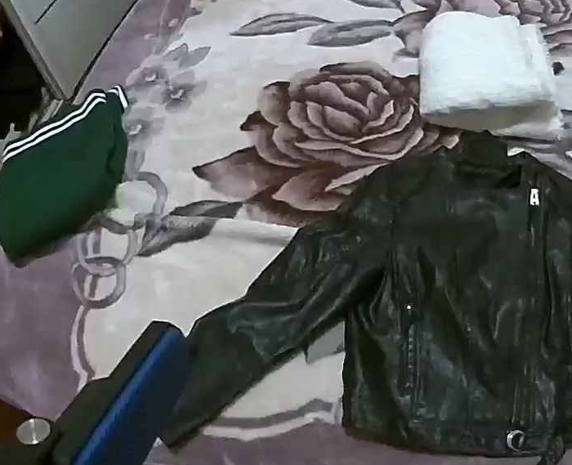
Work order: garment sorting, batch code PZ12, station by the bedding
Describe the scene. A black jacket is spread out on a blanket patterned with large flowers. A folded white fluffy item lies above it, and a dark green item with white stripes is at the left. Part of a black and blue gripper shows at the lower left.
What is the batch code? PZ12
Does the black leather jacket at pixel (448,303) fall at a range of less than 1.1 metres from the camera? yes
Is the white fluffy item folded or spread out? Folded
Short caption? Clothes laid out on a floral blanket
